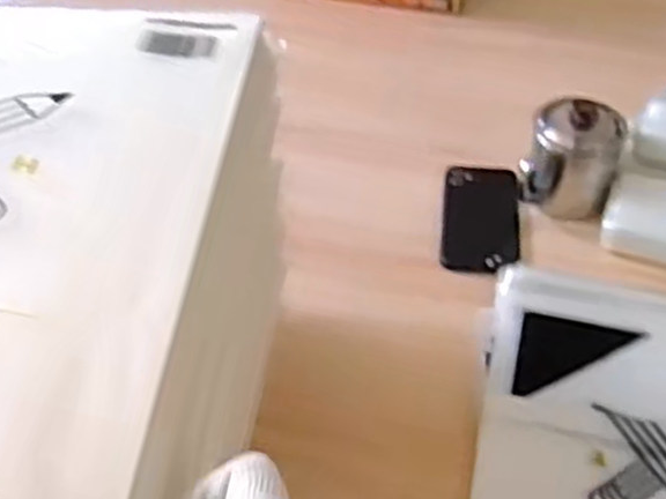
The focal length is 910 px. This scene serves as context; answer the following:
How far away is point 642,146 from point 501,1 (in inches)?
17.05

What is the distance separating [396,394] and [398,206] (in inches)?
9.37

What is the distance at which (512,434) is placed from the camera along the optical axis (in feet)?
2.314

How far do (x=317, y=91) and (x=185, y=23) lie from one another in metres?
0.554

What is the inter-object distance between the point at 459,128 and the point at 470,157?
2.81 inches

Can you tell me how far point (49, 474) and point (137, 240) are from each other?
0.398 feet

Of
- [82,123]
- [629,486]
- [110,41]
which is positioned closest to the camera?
[82,123]

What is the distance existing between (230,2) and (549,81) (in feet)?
1.389

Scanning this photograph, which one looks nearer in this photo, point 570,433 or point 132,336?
point 132,336

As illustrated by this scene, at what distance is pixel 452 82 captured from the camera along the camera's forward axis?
114.1 centimetres

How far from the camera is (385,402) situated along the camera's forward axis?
2.488 feet

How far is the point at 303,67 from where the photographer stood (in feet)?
3.683

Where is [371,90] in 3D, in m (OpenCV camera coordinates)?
(0.049, -0.197, 1.127)

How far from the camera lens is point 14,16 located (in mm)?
565

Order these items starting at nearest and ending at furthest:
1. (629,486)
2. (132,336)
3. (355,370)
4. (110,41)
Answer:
(132,336)
(110,41)
(629,486)
(355,370)

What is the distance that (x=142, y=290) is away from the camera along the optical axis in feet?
1.348

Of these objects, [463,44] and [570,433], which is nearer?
[570,433]

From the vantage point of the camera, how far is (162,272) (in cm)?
42.0

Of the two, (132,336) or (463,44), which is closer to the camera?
(132,336)

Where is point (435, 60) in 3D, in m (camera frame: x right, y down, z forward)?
(0.132, -0.244, 1.166)

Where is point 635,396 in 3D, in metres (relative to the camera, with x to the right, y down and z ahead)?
(0.243, 0.118, 0.721)

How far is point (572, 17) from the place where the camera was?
120.1cm

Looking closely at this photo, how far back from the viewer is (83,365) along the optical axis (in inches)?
14.95
